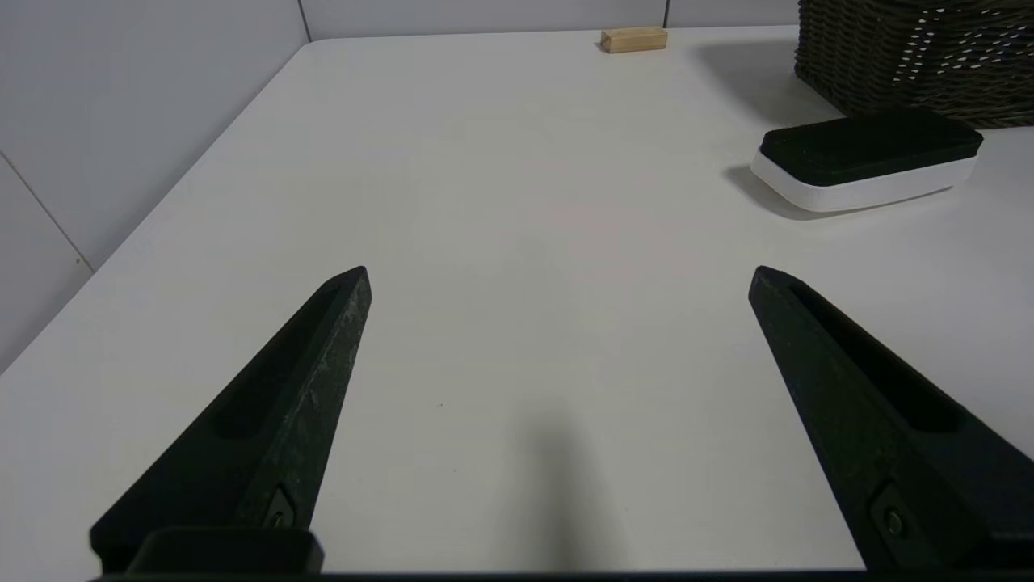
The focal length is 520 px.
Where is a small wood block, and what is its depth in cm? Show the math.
Pixel: (633, 38)
Opposite edges: (598, 42), (667, 37)
Size in the image = √((667 - 598)² + (42 - 37)²) = 69 px
Real size ≈ 6.8 cm
Depth = focal length × real size / size in the image = 520 × 6.8 / 69 = 51.2 cm
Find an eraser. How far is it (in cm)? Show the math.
Pixel: (868, 158)
Opposite edges: (758, 177), (981, 144)
Size in the image = √((981 - 758)² + (177 - 144)²) = 225 px
Real size ≈ 13.0 cm
Depth = focal length × real size / size in the image = 520 × 13.0 / 225 = 30.0 cm
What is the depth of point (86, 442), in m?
0.23
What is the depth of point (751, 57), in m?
0.50
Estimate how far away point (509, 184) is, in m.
0.35
